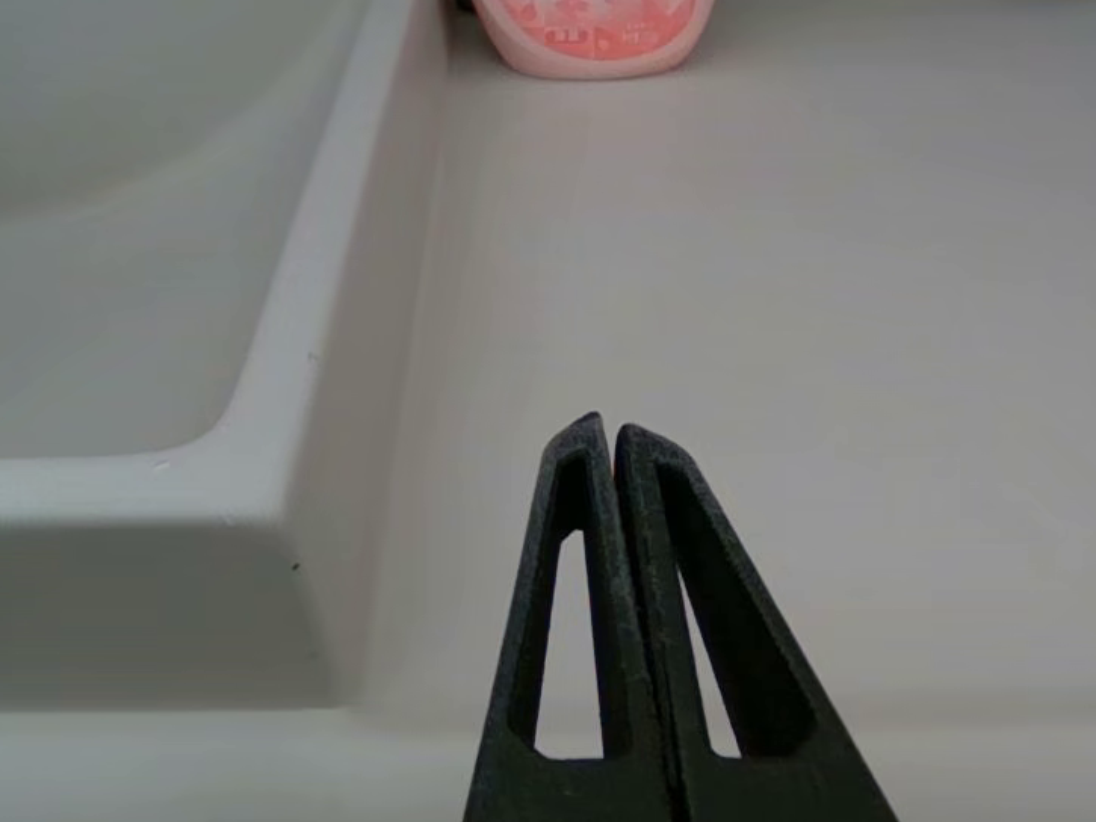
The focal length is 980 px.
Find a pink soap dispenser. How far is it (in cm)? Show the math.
Location: (587, 11)
Endpoints: (478, 14), (708, 14)
Apparent size = 708 - 478 = 230 px
Actual size ~ 9.2 cm
Depth = focal length * actual size / apparent size = 980 * 9.2 / 230 = 39.2 cm
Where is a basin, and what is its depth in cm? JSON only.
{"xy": [64, 157], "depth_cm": 41.6}
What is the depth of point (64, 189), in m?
0.421
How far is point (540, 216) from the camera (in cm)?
33.0
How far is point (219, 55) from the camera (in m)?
0.398
